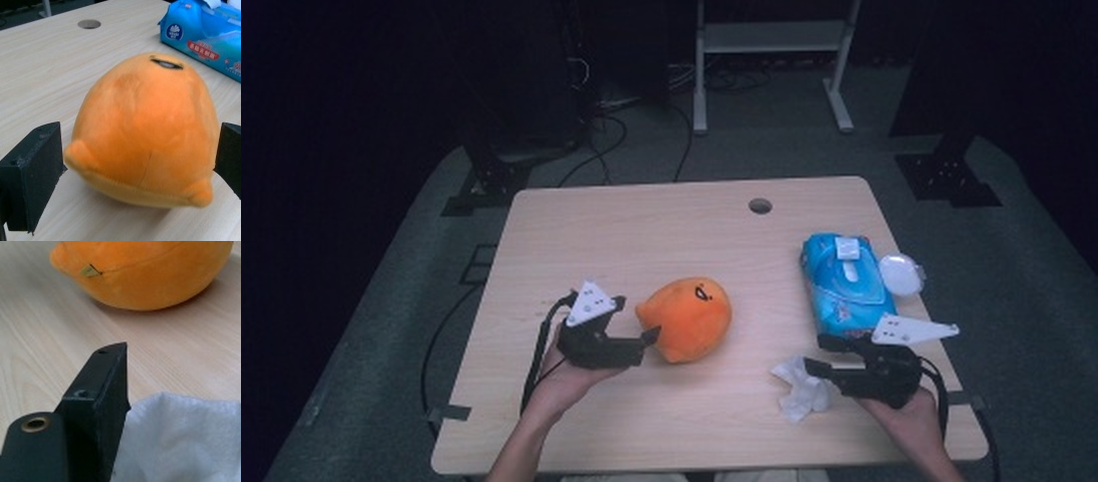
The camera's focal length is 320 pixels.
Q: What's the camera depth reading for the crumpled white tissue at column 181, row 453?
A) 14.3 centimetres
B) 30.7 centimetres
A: A
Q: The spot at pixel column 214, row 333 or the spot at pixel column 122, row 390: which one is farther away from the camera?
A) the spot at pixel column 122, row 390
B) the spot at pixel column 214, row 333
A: B
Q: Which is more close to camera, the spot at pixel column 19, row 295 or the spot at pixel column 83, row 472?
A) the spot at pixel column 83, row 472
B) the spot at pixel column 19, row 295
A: A
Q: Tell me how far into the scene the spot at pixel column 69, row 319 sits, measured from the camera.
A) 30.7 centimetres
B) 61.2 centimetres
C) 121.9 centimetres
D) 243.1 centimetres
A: A
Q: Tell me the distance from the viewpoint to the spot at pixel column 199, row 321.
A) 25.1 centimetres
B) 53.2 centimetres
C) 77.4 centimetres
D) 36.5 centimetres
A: A
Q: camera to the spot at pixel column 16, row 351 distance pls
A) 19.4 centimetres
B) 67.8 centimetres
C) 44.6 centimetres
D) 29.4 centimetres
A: D
